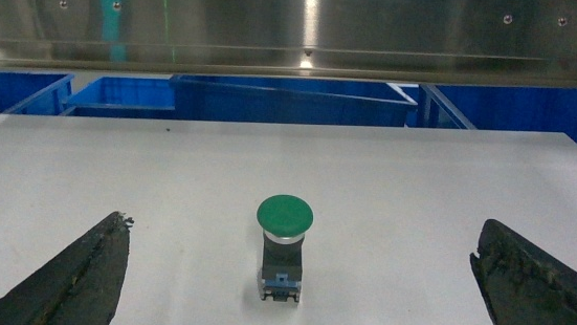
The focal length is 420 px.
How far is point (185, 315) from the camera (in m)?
0.30
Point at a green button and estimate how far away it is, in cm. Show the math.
Location: (284, 215)
Opposite edges: (257, 216), (312, 216)
Size in the image = 312 - 257 = 55 px
Physical size: about 3.9 cm
Depth = focal length * physical size / size in the image = 420 * 3.9 / 55 = 29.8 cm
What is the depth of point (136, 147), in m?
0.48
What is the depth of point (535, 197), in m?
0.43
